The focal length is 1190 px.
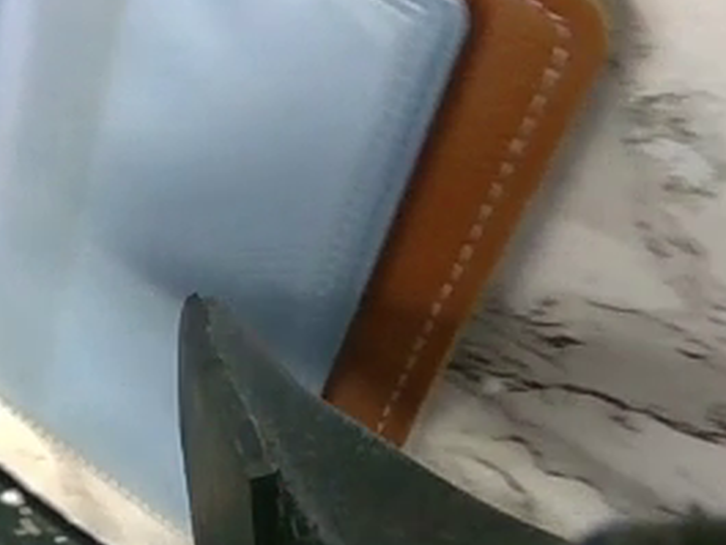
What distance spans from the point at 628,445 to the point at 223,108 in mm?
62

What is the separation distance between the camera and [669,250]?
0.449 feet

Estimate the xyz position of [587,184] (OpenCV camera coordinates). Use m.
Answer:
(0.023, -0.010, 0.138)

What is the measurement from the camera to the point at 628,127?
13.3 cm

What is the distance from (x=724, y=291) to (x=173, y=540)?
0.340 feet

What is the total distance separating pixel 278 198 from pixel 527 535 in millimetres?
74

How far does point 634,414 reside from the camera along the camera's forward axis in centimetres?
14.9

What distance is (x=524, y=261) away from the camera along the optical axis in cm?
14.6

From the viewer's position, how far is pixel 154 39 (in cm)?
14.4

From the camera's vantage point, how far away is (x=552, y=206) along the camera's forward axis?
141 millimetres

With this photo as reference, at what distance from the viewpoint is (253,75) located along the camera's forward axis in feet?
0.460

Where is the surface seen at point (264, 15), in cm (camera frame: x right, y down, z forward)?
(-1.1, -3.0, 13.6)

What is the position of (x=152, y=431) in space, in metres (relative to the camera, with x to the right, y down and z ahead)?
(-0.031, 0.023, 0.175)

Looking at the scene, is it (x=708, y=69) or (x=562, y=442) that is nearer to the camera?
(x=708, y=69)

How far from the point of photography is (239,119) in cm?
14.3

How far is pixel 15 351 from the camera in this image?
0.183 metres

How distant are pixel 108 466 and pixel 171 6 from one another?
0.078 m

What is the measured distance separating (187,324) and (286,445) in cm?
3.9
